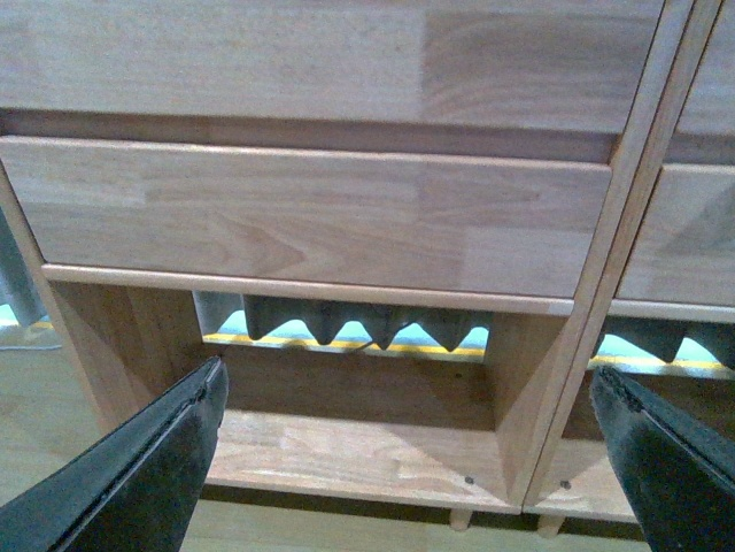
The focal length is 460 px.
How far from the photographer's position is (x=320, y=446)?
72.4cm

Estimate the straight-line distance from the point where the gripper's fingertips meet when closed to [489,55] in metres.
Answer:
0.318

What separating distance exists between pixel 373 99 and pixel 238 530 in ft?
2.380

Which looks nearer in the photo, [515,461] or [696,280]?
[696,280]

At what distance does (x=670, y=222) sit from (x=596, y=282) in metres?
0.080

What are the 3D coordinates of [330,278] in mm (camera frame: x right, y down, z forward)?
(-37, -3, 465)

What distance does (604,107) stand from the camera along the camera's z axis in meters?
0.359

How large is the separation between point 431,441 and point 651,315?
398mm

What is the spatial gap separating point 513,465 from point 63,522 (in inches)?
26.18

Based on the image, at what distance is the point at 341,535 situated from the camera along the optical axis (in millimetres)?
756

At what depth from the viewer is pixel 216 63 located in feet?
1.188

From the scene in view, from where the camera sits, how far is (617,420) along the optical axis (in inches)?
3.62

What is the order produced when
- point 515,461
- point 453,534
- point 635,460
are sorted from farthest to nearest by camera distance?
point 453,534 → point 515,461 → point 635,460

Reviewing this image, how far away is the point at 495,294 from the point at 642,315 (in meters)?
0.153

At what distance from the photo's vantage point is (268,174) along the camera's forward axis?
40.7 cm

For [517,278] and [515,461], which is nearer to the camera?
[517,278]

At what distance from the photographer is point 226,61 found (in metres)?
0.360

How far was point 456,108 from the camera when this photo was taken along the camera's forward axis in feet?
1.198

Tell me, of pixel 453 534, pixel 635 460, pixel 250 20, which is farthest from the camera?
pixel 453 534

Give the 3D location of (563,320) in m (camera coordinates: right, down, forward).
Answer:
(0.204, 0.039, 0.475)

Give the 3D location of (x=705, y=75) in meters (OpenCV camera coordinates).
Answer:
(0.254, -0.155, 0.340)

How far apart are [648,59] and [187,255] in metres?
0.435

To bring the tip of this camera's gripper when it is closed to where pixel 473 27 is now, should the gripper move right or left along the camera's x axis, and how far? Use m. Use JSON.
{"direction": "right", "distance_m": 0.069}

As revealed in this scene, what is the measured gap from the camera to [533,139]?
1.231 feet

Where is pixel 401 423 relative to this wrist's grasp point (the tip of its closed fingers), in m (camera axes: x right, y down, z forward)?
(0.048, 0.214, 0.661)

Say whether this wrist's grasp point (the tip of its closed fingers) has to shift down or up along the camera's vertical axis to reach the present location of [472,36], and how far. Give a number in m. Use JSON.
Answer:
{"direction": "up", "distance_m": 0.202}
